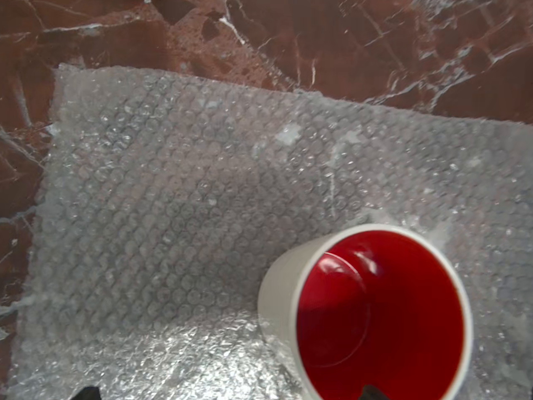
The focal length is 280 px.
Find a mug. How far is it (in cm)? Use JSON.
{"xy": [381, 321], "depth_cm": 18.4}
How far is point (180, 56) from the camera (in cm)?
21.7
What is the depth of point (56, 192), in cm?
19.7
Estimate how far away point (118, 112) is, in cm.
20.7
